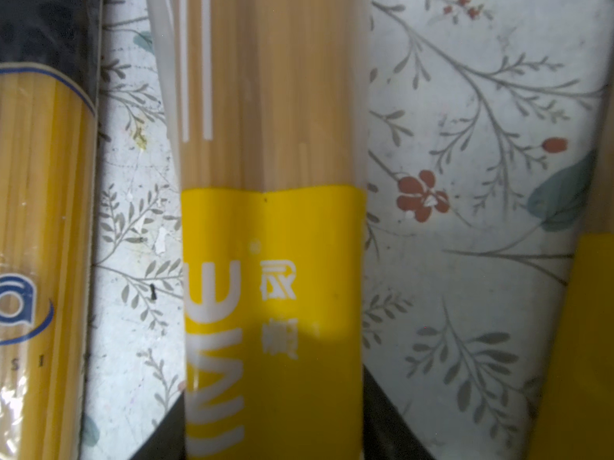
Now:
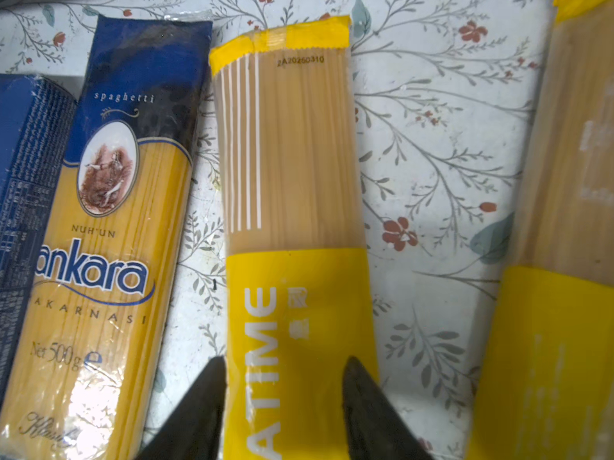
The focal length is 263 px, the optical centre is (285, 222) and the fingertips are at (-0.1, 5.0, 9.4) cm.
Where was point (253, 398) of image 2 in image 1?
out of view
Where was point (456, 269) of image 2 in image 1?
[507, 243]
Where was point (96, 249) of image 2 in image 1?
out of view
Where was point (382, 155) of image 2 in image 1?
[393, 74]
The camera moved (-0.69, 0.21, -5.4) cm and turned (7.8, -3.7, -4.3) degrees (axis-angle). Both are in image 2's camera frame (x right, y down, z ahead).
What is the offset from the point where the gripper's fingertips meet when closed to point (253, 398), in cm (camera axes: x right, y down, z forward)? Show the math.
In image 1: out of view, so can't triangulate
Depth: about 10.9 cm
Right of the camera: about -1.3 cm
Down from the camera: about 6.8 cm
From the fingertips = (right, down, depth) - fingertips = (-1.3, 6.8, 10.9) - (-0.1, 5.0, 9.4) = (-1.2, 1.8, 1.5) cm
Between the fingers? no
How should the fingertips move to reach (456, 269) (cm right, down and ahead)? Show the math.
In image 1: (507, 243)
Lens distortion: small
Corrected for the turn = (507, 243) rotated by (-7.8, 3.7, 4.3) degrees = (540, 301)
Disparity in x = 540 - 456 = 84 px
Pixels from centre = 540 - 285 = 255 px
Depth = (focal length * move right - pixels from centre * move ahead) / disparity = (263 * (-0.69) - 255 * (-5.4)) / 84 = (-181.47 - (-1377)) / 84 = 1195.53 / 84 = 14.2 cm
Right of the camera: about 9.3 cm
Down from the camera: about 2.4 cm
From the fingertips = (right, down, depth) - fingertips = (9.3, 2.4, 14.2) - (-0.1, 5.0, 9.4) = (9.4, -2.6, 4.8) cm
Between the fingers? no
